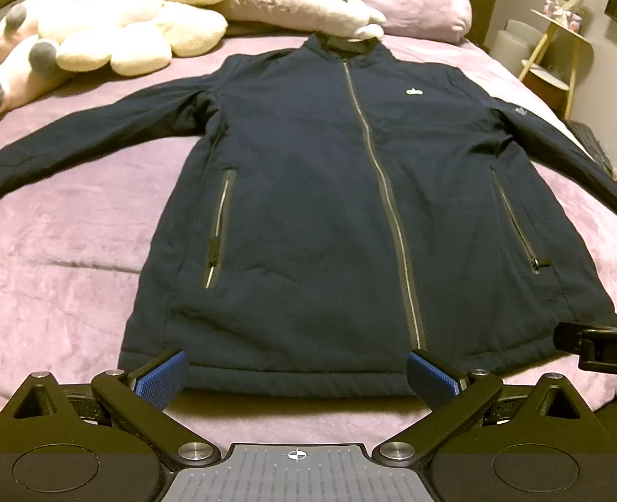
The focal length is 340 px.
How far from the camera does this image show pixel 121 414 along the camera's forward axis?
6.7cm

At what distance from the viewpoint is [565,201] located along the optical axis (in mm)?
418

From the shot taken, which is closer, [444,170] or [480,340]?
[480,340]

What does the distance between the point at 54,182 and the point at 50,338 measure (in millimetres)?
248

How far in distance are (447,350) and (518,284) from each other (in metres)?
0.115

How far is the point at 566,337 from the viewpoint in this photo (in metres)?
0.163

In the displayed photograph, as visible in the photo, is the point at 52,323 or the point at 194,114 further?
the point at 194,114

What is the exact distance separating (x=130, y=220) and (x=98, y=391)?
0.313 m

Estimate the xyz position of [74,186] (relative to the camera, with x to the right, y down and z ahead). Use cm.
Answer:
(-31.2, -9.1, 37.7)

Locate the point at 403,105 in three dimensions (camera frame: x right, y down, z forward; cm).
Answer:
(15.7, -23.9, 51.3)

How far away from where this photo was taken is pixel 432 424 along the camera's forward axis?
0.068m

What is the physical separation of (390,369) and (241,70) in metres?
0.523

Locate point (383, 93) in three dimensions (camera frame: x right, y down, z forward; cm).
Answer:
(13.2, -27.6, 54.4)

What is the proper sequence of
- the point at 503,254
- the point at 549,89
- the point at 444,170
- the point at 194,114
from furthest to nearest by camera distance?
the point at 549,89
the point at 194,114
the point at 444,170
the point at 503,254

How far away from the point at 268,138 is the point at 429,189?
20.6 centimetres

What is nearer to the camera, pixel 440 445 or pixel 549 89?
pixel 440 445

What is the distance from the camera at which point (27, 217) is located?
336 millimetres

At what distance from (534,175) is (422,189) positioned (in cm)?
21.9

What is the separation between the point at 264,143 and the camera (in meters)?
0.410

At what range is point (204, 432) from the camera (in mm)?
227

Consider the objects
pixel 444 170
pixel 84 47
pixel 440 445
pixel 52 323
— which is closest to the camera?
pixel 440 445

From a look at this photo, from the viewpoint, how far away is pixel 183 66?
0.642m

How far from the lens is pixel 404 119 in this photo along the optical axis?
484 millimetres
